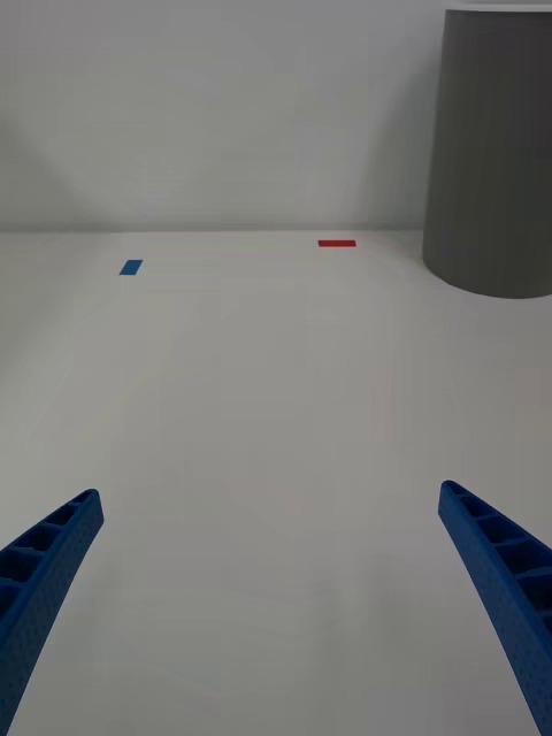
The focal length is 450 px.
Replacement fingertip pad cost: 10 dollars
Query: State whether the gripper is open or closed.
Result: It is open
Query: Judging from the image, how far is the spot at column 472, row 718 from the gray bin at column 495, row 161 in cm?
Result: roughly 39.1 centimetres
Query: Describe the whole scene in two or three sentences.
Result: Two blue gripper fingers reach in from the lower corners over a mostly empty, pale surface. Farther back there is a small blue mark on the left and a small red mark near a plain pale wall. A dark gray, rounded container-like object stands at the upper right, partly cut off by the edge of the photo.
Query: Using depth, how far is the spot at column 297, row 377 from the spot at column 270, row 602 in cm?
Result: Somewhere around 17.8 centimetres.
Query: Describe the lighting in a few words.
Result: Soft and somewhat dim
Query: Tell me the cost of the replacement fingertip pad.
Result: 10 dollars
